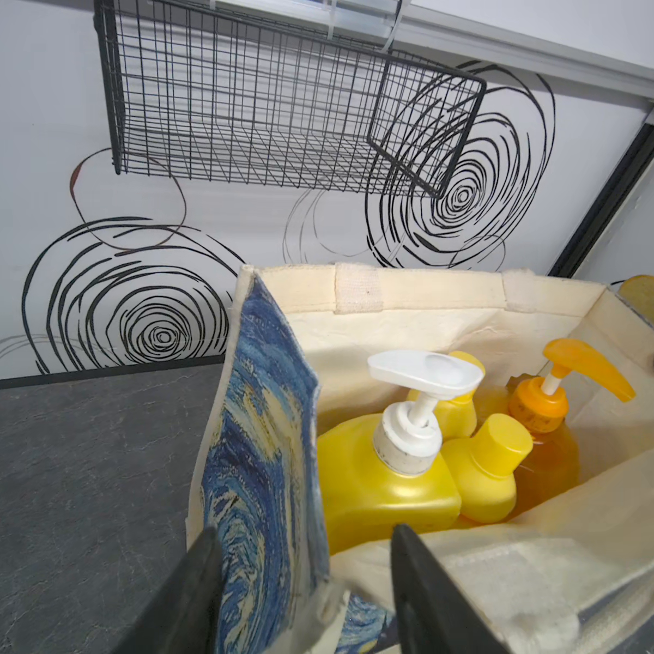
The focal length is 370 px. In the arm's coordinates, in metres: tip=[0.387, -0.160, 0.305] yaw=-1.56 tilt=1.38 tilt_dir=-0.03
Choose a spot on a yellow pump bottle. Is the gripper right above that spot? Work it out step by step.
Yellow pump bottle: at (386, 492)
Where the gripper would land: below the image
Offset right in the image ~ 0.063 m
Offset up in the image ~ 0.066 m
Image right, in the arm's axes = (cos(yaw), sin(yaw)) = (cos(-1.56), sin(-1.56)) = (0.011, -1.000)
Image up, in the arm's axes = (-sin(yaw), cos(yaw)) = (1.000, 0.011)
Move = offset right * image right + offset up * image up = 0.063 * (0.011, -1.000) + 0.066 * (1.000, 0.011) = (0.067, -0.062) m
Target = tip + move = (0.387, -0.160) + (0.067, -0.062) = (0.454, -0.222) m
Length of the move = sqrt(0.067**2 + (-0.062)**2) = 0.091 m
Lined up (within 0.02 m)? 0.091 >= 0.02, so no
